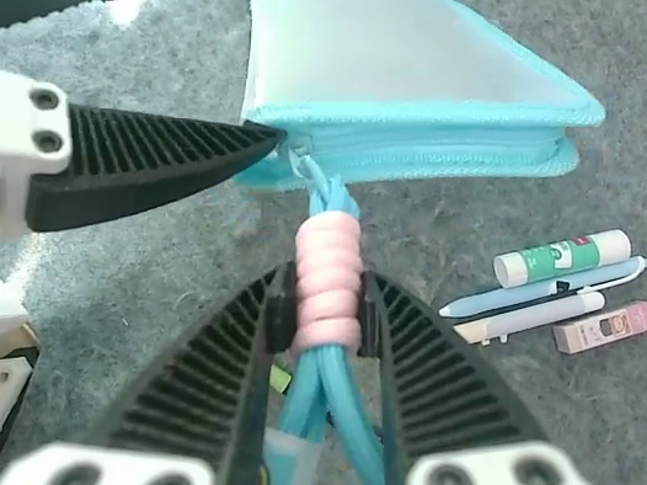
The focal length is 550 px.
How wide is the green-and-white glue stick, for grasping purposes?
~18 mm.
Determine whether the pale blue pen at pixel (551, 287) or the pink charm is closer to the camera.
The pink charm.
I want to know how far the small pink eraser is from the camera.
~332 mm.
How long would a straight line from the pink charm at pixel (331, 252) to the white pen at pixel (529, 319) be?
~233 mm.
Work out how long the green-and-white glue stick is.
~86 mm.
